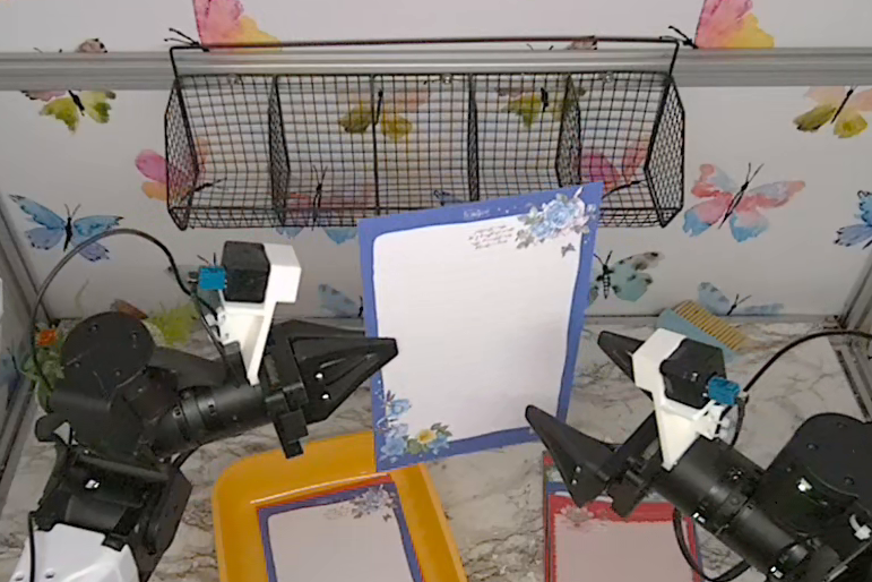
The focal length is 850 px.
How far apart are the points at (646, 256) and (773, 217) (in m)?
0.169
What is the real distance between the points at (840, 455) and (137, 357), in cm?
42.1
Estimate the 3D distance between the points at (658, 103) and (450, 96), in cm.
23.5
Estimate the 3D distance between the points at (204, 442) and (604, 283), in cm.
78.8
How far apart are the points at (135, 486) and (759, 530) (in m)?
0.409
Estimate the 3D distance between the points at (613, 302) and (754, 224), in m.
0.215
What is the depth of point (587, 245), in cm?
60.6
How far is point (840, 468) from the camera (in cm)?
48.7
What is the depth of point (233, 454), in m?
1.086
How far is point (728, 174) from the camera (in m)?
1.096
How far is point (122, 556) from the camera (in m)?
0.528
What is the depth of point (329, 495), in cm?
103.9
